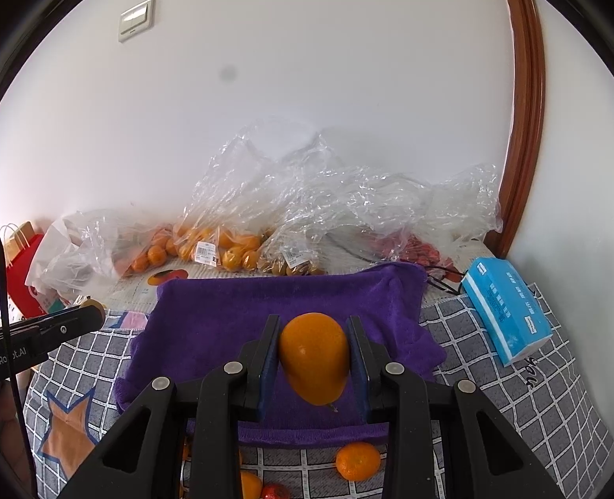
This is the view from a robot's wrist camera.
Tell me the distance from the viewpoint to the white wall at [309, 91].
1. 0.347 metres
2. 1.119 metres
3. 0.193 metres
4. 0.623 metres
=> 1
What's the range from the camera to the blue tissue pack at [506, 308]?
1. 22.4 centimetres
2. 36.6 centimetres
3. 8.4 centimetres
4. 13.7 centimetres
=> 1
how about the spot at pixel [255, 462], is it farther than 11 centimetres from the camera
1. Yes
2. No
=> 1
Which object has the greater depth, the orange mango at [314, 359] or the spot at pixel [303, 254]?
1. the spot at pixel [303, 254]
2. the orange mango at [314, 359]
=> 1
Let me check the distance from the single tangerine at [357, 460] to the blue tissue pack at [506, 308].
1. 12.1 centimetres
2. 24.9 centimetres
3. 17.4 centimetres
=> 2
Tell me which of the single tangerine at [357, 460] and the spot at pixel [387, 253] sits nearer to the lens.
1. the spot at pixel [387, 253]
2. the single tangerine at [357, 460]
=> 2
